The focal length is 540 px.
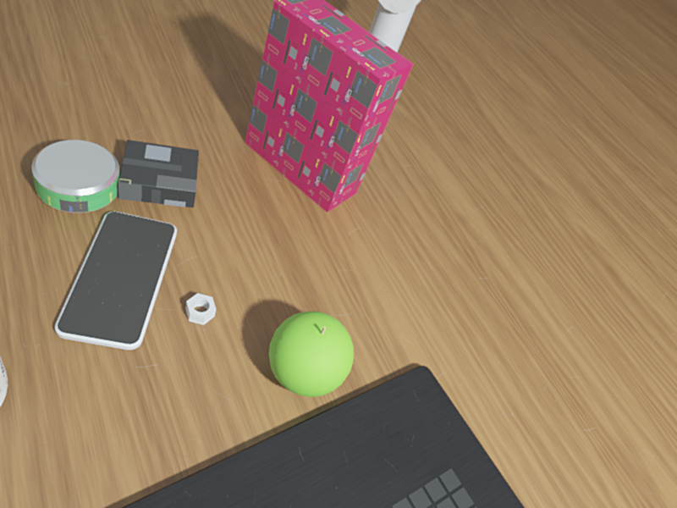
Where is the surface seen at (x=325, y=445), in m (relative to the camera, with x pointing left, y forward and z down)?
(0.012, 0.488, 0.173)

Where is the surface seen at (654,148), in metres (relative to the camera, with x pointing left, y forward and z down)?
(-0.630, 1.076, -0.210)

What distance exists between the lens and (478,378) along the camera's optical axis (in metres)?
0.599

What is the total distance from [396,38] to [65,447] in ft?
2.281

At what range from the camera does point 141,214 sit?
0.607 m

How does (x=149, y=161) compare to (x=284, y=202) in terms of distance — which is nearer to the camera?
(x=149, y=161)

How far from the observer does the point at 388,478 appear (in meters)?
0.486

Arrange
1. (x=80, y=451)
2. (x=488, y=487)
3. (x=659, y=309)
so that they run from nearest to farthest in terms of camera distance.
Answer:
1. (x=80, y=451)
2. (x=488, y=487)
3. (x=659, y=309)

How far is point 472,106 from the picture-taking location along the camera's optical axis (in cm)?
97.3

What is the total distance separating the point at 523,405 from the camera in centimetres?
59.4

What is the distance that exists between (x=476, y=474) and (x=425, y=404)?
0.259 ft

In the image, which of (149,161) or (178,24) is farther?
(178,24)

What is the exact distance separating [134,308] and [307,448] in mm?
212

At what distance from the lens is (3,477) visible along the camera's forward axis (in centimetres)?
41.2

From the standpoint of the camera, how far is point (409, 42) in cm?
105.7

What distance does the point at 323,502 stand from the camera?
45.7cm

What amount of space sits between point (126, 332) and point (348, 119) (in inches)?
12.54

